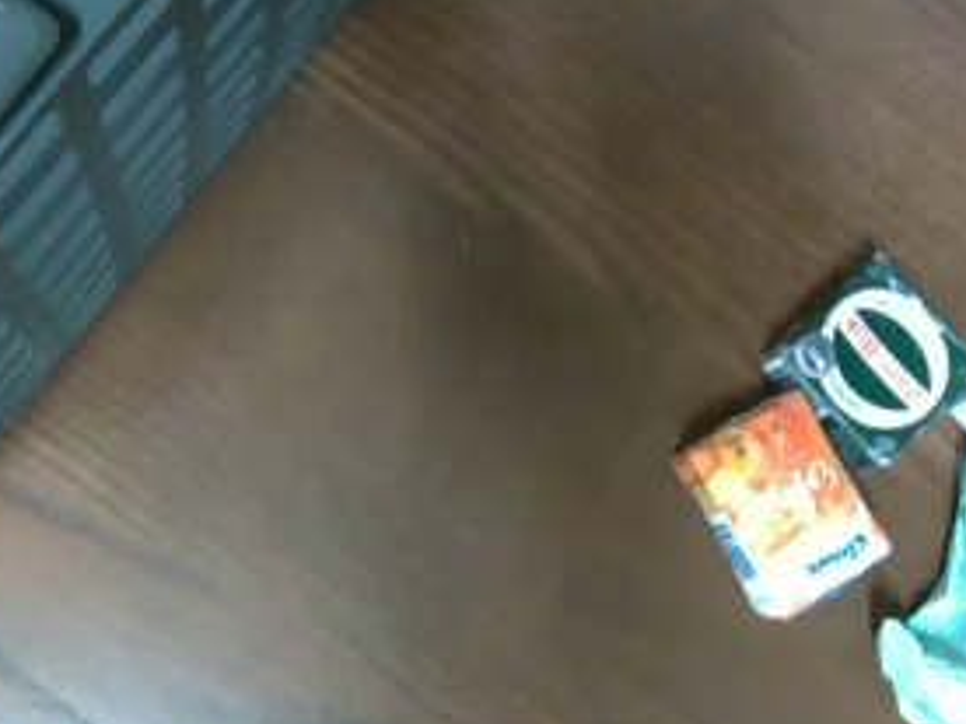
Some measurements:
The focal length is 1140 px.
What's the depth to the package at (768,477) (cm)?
~43.0 cm
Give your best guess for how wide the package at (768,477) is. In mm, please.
~54 mm
